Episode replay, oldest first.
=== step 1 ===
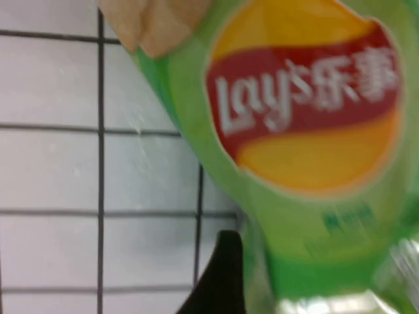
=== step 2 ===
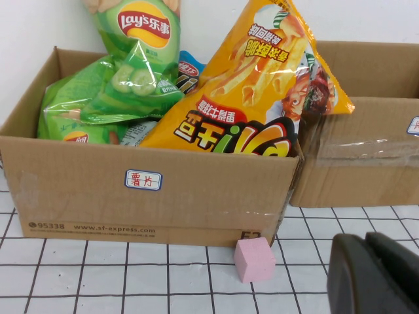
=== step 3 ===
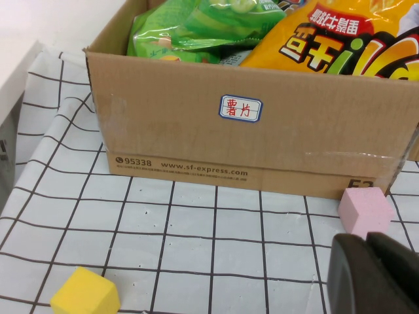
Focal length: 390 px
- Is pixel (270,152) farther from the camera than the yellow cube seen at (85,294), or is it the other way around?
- Pixel (270,152).
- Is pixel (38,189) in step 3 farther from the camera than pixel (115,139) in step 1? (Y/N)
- Y.
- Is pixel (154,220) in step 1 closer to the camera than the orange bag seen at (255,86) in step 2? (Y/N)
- Y.
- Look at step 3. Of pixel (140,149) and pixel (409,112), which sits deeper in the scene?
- Pixel (140,149).
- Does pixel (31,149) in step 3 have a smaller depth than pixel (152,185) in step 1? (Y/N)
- N.
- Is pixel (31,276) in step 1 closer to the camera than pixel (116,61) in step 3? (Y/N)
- Y.
